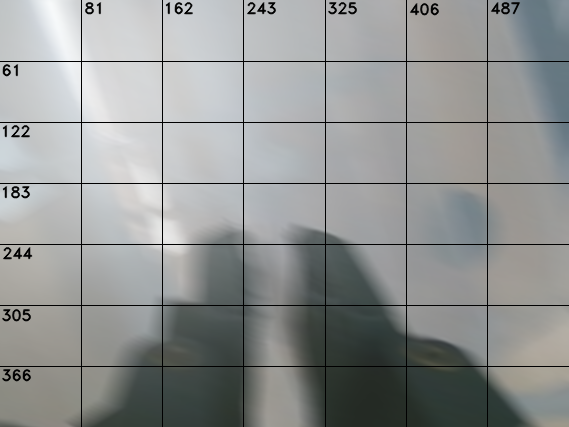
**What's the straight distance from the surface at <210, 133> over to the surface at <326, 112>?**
About 7.7 cm

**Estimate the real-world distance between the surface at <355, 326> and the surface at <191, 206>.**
About 21.5 cm

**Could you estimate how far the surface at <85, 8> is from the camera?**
About 27.3 cm

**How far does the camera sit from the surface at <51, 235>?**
About 25.5 cm

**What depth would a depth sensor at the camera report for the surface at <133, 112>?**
About 27.8 cm

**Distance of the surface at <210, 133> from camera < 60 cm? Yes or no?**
Yes

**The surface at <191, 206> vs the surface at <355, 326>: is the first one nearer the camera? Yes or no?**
No

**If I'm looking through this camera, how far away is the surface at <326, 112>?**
About 32.7 cm

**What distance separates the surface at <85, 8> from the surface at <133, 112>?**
About 6.0 cm

